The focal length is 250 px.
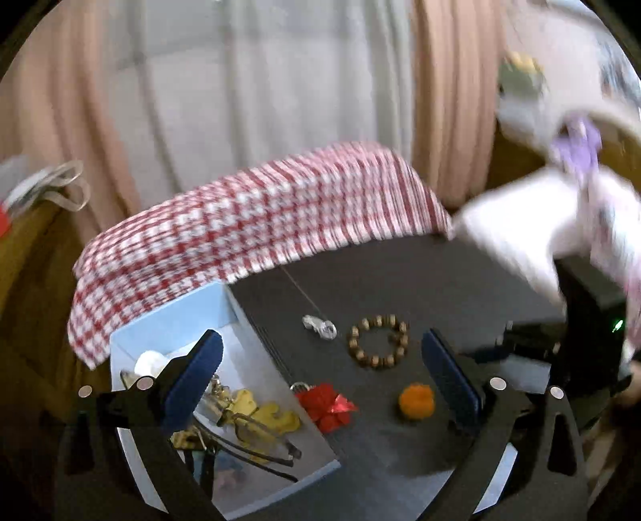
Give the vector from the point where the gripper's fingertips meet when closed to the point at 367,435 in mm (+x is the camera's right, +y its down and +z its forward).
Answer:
(43, 120, 49)

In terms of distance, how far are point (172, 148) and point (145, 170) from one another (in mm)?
114

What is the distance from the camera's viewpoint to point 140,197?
62.5 centimetres

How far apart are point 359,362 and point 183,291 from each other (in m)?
0.255

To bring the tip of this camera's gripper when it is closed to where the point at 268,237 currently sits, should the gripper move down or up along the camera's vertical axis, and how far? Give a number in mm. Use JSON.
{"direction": "up", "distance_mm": 74}

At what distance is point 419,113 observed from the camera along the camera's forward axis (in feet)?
3.013

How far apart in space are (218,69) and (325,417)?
2.843ft

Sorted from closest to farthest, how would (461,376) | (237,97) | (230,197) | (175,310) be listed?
1. (461,376)
2. (175,310)
3. (230,197)
4. (237,97)

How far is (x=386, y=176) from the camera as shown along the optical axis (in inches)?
16.00

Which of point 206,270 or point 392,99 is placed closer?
point 206,270

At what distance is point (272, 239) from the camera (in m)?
0.359

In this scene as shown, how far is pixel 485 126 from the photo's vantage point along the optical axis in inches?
46.07

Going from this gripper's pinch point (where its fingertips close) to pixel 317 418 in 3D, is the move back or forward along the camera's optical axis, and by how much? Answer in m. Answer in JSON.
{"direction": "forward", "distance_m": 0.043}

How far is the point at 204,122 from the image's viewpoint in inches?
24.23

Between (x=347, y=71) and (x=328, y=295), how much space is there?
35.41 inches

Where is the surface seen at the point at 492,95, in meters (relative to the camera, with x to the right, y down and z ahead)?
(1.151, -1.122, 1.029)

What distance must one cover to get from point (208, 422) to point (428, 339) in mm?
221

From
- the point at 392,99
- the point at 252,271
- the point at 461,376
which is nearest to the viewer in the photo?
the point at 461,376

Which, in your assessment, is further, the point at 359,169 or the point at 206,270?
the point at 359,169

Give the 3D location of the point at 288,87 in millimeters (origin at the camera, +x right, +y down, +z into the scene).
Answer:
(-109, -605, 684)

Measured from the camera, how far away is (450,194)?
1.392 meters

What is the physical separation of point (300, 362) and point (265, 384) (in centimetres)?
4.5

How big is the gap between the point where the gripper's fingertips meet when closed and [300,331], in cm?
15.5

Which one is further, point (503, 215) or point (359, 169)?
point (503, 215)

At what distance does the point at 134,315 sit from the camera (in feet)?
0.897

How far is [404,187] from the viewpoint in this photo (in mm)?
411

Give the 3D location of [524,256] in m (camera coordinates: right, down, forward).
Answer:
(0.455, -0.017, 0.406)
